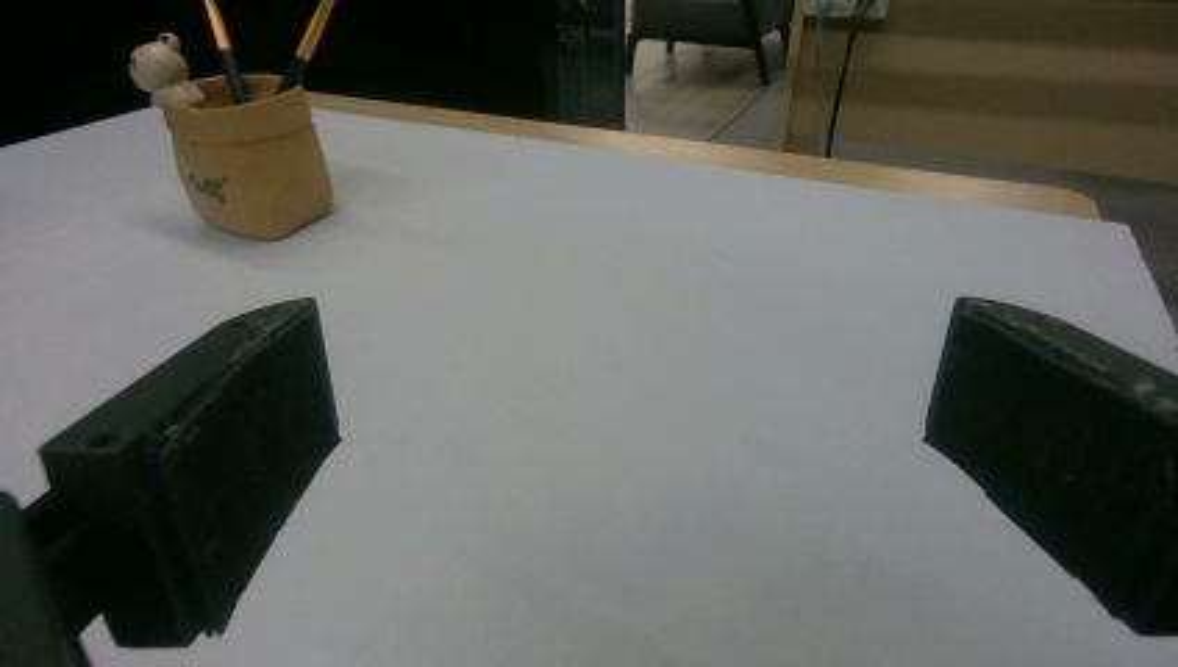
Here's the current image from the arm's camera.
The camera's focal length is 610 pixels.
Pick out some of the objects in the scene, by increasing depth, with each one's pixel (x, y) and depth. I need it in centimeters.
beige animal figurine: [159, 68]; 31.4 cm
brown pen holder: [256, 168]; 32.9 cm

